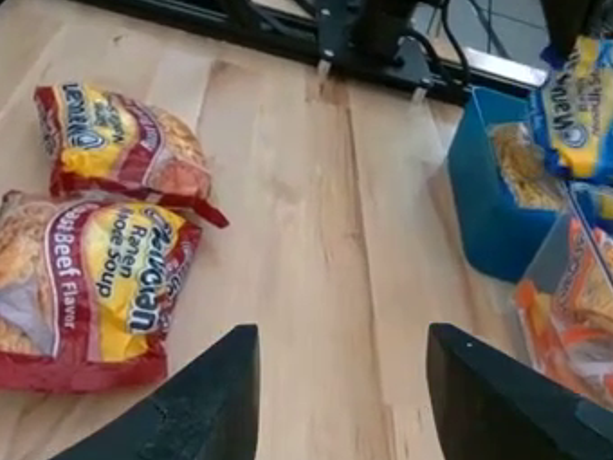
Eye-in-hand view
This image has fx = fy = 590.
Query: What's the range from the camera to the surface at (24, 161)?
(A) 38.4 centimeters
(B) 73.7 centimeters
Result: A
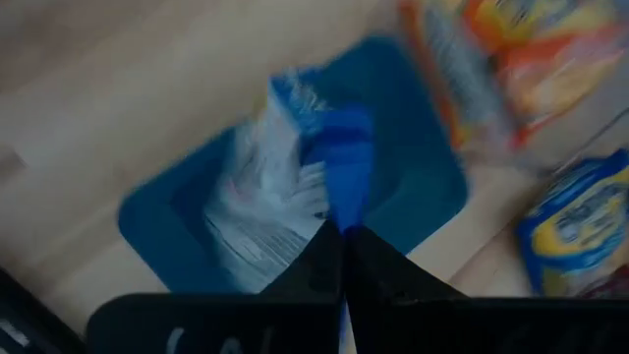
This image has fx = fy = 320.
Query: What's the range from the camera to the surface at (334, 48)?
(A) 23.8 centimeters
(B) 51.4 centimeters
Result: A
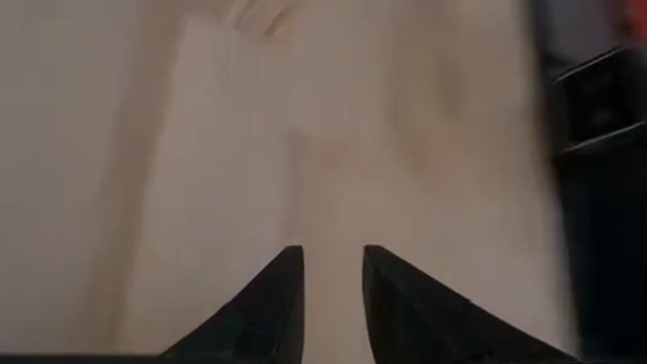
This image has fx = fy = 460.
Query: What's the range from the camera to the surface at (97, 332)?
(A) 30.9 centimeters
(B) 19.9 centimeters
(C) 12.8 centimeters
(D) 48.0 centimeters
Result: C
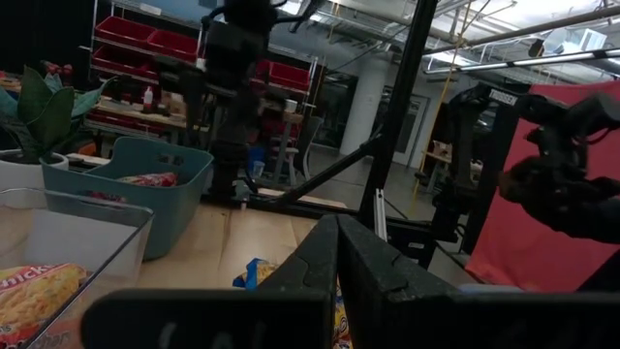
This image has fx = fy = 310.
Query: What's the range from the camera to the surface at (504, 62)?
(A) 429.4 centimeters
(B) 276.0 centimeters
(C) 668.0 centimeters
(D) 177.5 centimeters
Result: A
